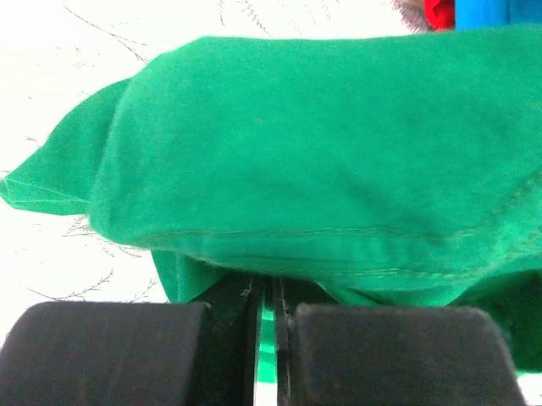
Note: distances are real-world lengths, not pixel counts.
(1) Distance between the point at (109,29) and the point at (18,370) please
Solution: 284 millimetres
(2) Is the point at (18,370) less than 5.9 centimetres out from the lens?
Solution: yes
